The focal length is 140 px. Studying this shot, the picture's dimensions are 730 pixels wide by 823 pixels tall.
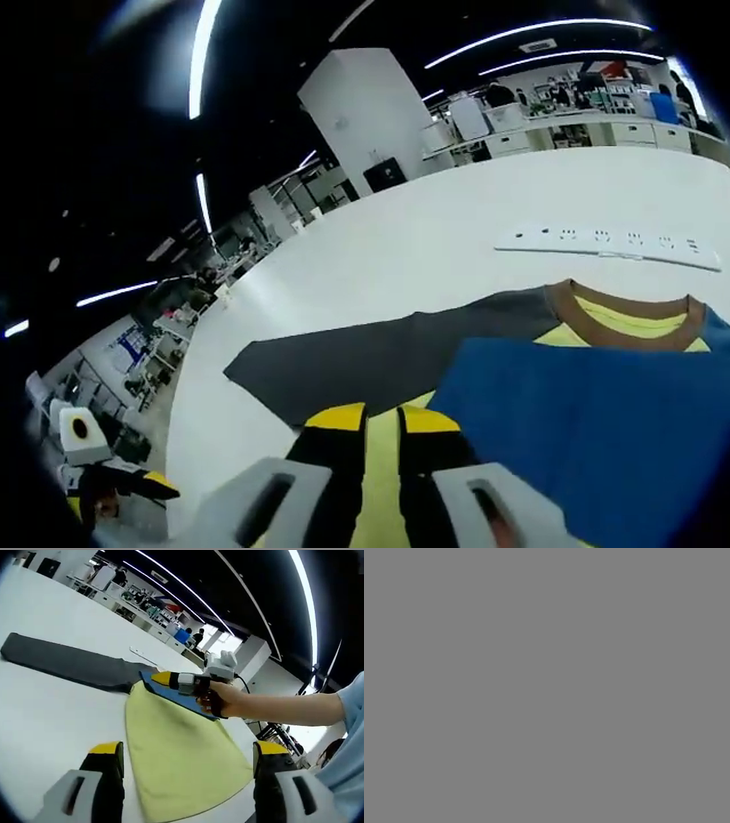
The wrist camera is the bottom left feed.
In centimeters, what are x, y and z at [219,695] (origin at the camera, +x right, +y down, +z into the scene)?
(8.3, 2.0, 30.1)

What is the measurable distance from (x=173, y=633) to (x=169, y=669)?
7.937ft

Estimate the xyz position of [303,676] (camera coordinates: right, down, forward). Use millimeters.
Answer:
(4220, -320, 3428)

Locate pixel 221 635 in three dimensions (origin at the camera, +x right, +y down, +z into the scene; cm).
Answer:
(166.1, -219.0, 543.0)

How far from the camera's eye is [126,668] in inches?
13.26

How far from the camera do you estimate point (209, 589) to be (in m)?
3.538

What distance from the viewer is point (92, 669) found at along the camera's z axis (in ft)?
0.764

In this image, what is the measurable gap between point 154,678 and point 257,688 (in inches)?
203.73

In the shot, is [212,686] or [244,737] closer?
[212,686]

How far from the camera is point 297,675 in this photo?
366.1cm

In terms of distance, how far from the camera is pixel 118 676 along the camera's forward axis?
0.279 metres

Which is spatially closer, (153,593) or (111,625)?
(111,625)

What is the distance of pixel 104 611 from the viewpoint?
2.169ft

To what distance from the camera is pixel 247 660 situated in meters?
4.111

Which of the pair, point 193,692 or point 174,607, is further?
point 174,607

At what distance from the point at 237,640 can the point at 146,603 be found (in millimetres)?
4113

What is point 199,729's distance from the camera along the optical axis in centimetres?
33.9

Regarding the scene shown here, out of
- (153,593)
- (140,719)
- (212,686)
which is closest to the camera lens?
(140,719)

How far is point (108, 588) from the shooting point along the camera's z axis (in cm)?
152.1

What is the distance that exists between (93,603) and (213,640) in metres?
5.501

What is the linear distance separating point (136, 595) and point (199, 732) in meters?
6.143

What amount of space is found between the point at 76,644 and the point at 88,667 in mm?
93

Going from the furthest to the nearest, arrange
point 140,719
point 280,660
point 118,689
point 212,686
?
1. point 280,660
2. point 212,686
3. point 118,689
4. point 140,719
